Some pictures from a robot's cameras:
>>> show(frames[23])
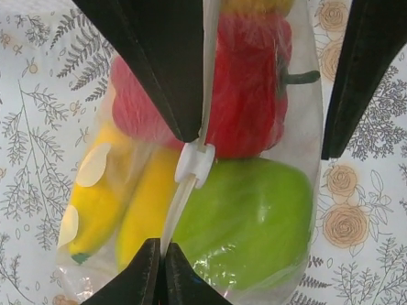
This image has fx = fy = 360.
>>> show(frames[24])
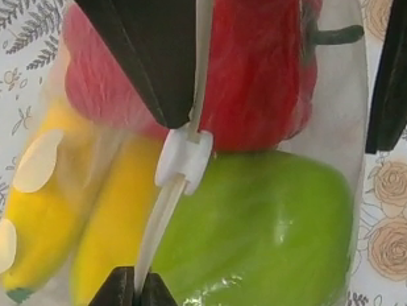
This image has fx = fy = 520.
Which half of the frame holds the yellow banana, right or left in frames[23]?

Left.

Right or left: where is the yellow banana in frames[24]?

Left.

